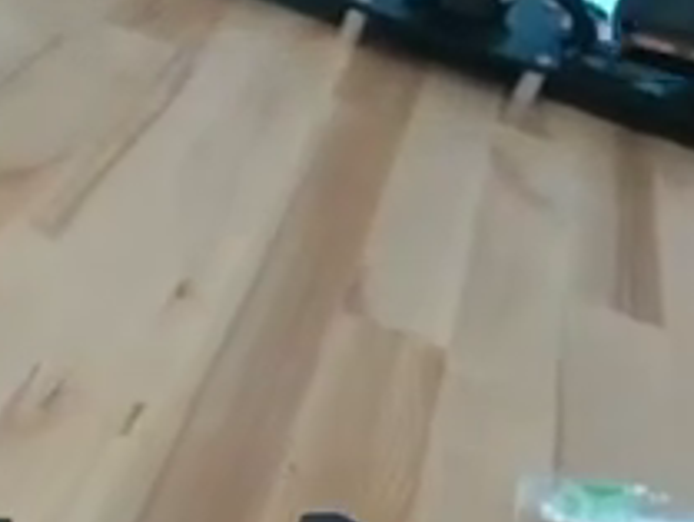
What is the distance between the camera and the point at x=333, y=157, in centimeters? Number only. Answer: 54.0
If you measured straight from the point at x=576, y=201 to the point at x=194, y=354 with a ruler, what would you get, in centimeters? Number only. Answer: 26.8
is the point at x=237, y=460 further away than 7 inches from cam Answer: yep
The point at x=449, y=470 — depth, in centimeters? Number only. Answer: 37.8
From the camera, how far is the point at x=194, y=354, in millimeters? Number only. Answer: 381
